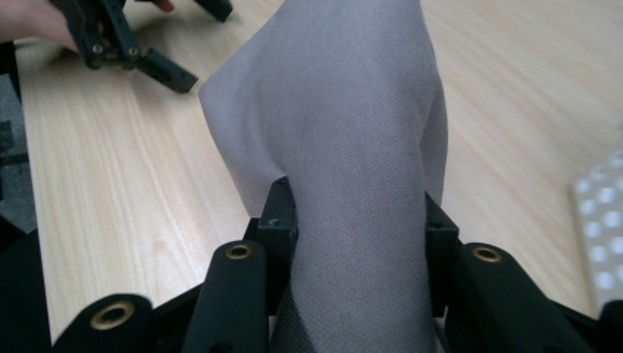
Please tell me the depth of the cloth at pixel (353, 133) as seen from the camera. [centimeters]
7
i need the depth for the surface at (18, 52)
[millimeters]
311
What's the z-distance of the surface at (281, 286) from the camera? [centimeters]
8
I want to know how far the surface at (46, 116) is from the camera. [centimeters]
27
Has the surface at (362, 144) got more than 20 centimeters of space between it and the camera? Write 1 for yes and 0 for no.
0
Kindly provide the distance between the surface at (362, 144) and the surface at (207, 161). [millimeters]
186
